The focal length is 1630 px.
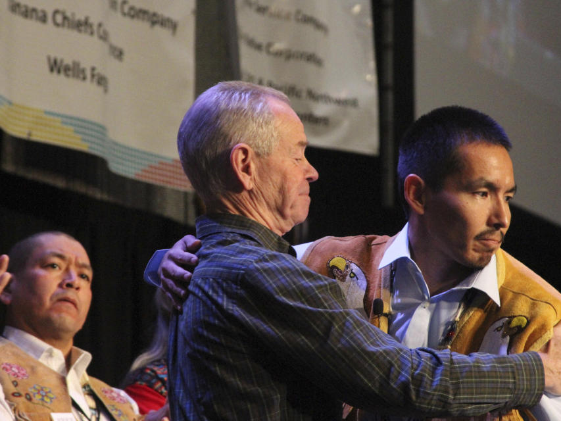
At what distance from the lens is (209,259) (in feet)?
11.3

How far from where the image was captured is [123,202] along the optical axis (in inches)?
313

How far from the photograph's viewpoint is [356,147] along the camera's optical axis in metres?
9.30

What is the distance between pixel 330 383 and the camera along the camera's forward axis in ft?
10.3

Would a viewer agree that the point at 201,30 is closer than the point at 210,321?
No

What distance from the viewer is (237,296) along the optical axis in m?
3.22

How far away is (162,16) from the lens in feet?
24.8

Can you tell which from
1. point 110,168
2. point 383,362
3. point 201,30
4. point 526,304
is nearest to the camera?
point 383,362

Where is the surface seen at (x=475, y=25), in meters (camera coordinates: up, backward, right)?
(1.14, -10.12, 1.21)

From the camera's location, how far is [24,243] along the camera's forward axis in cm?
658

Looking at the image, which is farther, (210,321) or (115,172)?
(115,172)

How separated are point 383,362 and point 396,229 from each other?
7.28m

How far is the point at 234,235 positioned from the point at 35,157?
12.1 ft

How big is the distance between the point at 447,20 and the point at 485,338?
6.57m

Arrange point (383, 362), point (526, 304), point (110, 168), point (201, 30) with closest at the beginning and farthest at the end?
1. point (383, 362)
2. point (526, 304)
3. point (110, 168)
4. point (201, 30)

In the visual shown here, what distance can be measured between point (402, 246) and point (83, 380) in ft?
7.77

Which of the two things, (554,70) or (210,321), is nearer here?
(210,321)

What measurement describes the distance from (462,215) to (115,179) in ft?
12.7

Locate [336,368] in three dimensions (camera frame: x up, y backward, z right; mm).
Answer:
(-302, -3121, 107)

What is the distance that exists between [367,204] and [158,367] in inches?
141

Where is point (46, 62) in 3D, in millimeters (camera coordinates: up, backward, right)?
(578, -6355, -913)

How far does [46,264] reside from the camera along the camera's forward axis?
6452 millimetres

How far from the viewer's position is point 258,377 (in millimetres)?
3211
